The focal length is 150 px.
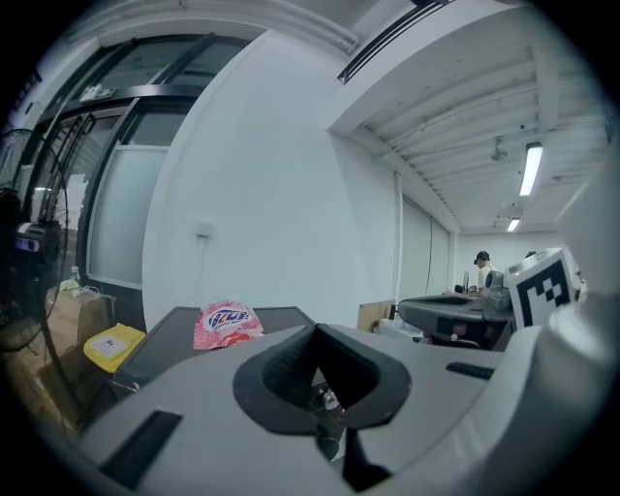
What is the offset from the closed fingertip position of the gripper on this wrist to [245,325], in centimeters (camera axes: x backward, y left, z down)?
(-30.7, 21.9, 19.3)

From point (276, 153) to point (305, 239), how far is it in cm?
69.2

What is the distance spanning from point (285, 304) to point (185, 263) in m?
0.707

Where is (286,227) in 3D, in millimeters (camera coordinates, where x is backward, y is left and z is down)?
(-1011, 175, -157)

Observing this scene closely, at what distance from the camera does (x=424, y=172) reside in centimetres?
181.6

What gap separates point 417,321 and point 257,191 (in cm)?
103.1

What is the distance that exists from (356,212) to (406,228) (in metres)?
1.308

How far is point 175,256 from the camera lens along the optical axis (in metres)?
0.689

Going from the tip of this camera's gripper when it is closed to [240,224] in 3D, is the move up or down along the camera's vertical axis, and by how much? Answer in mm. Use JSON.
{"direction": "up", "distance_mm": 214}

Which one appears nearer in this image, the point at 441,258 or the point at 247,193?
the point at 247,193

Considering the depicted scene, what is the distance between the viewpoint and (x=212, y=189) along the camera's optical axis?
784mm

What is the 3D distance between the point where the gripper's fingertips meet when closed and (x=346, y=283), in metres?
1.213

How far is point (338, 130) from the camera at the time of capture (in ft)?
3.841

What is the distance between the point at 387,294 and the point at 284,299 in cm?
123.2

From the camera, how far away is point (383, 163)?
1564mm

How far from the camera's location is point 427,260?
8.122 ft

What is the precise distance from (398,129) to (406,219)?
1330 millimetres

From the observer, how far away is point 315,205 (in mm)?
1116

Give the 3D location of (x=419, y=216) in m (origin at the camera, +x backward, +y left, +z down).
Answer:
(-2.341, -2.033, -0.618)

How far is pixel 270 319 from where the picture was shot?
0.571 metres

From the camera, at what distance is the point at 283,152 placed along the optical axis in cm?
99.0

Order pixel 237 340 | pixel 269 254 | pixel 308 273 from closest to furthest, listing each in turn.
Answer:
pixel 237 340 → pixel 269 254 → pixel 308 273

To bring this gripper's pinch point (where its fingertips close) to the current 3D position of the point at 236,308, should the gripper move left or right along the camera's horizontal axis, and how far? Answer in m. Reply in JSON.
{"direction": "left", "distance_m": 0.281}

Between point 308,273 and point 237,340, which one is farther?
point 308,273

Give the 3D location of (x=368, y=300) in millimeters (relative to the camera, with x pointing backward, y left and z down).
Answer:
(-1400, -588, 528)

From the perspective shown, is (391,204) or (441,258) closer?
(391,204)

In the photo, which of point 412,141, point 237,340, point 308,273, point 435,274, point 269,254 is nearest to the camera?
point 237,340
